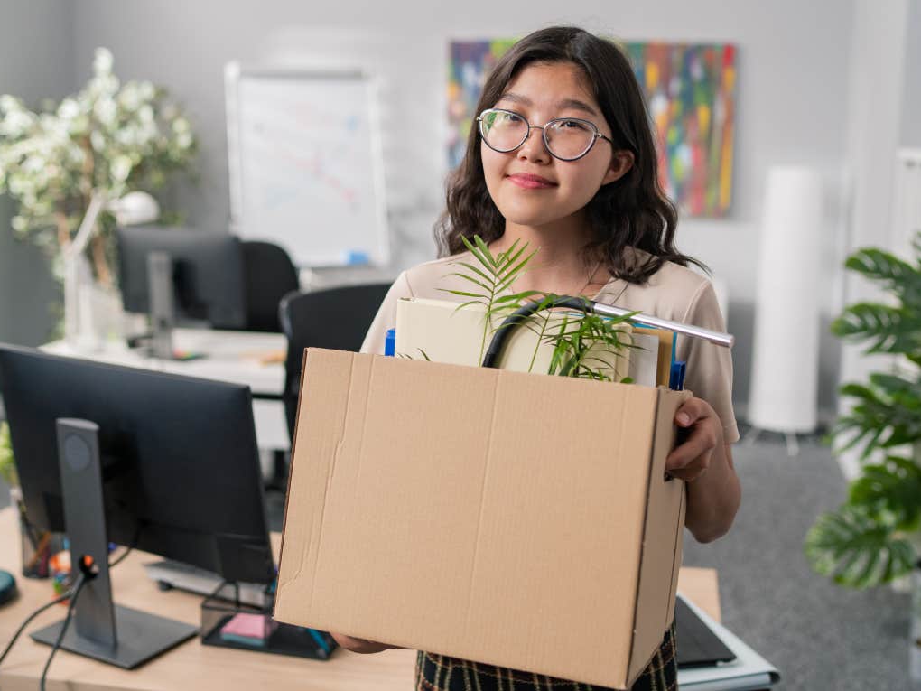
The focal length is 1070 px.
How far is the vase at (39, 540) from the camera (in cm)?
181.5
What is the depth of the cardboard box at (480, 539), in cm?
88.3
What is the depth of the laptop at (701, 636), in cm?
150.5
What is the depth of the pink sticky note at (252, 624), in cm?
158.3
